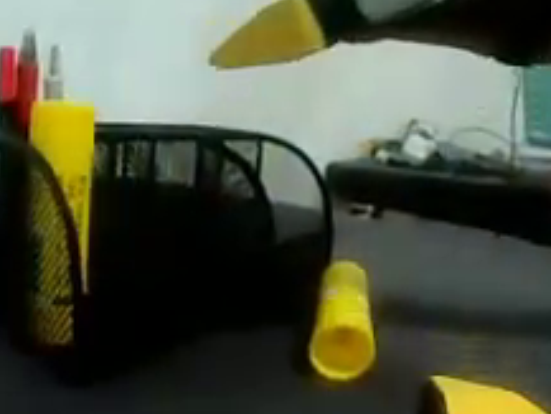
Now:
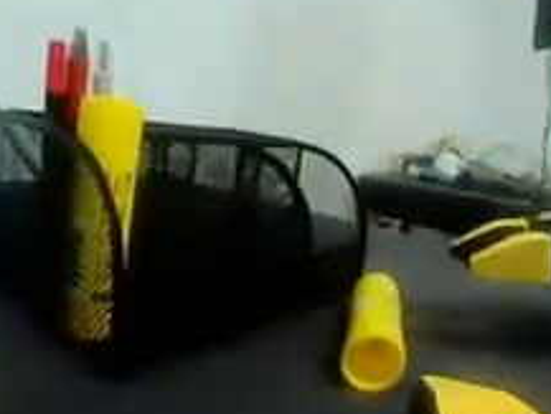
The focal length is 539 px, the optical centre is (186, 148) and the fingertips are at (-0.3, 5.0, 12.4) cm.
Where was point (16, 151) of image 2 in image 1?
out of view
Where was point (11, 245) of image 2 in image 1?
out of view
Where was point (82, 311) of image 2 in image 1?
[45, 316]
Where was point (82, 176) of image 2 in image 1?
[36, 182]
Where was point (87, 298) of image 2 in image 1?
[49, 303]
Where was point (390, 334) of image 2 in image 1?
[358, 322]
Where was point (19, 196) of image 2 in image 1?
out of view
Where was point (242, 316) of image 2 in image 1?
[209, 311]
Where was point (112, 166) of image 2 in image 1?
[66, 170]
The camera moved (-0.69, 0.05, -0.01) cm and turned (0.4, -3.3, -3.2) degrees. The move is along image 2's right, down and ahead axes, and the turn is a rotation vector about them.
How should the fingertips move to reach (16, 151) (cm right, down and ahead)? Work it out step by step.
Match in image 1: out of view, so can't triangulate
Estimated depth ≈ 26.9 cm
Right of the camera ≈ -8.8 cm
Down from the camera ≈ 0.1 cm
From the fingertips = (right, down, depth) - fingertips = (-8.8, 0.1, 26.9) - (-0.3, 5.0, 12.4) = (-8.5, -4.9, 14.5) cm
Between the fingers? no
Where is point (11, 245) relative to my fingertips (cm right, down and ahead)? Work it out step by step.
Match in image 1: out of view, so can't triangulate
Estimated depth ≈ 28.0 cm
Right of the camera ≈ -9.6 cm
Down from the camera ≈ 5.3 cm
From the fingertips = (right, down, depth) - fingertips = (-9.6, 5.3, 28.0) - (-0.3, 5.0, 12.4) = (-9.3, 0.3, 15.6) cm
Between the fingers? no
